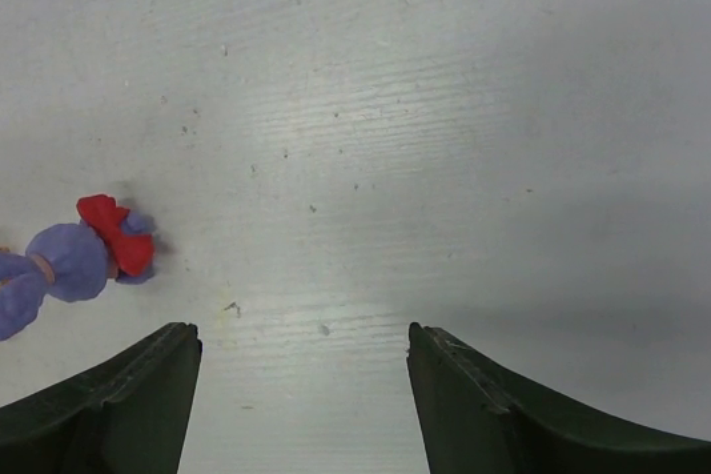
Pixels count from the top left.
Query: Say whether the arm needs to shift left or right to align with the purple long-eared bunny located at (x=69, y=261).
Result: left
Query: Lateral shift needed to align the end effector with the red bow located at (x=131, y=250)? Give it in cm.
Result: 7.5 centimetres to the left
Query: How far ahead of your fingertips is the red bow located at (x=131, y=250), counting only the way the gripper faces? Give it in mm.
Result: 67 millimetres
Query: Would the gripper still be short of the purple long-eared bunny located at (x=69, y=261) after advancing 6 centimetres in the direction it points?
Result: nope
